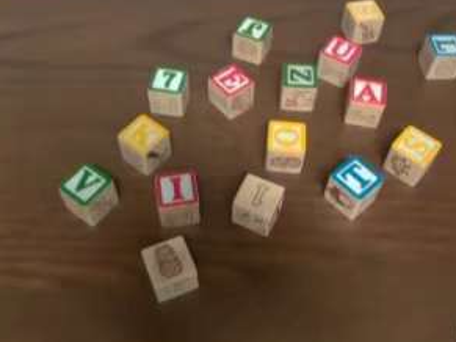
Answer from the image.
If you're looking at the block located at (88, 192) in the image and want to look at the cube located at (356, 178) next, which way do you shift your gaze, right or left?
[1] right
[2] left
=> [1]
After rotating the image 360 degrees, does the cube located at (356, 178) appear to the left of the block located at (88, 192)?
[1] no
[2] yes
=> [1]
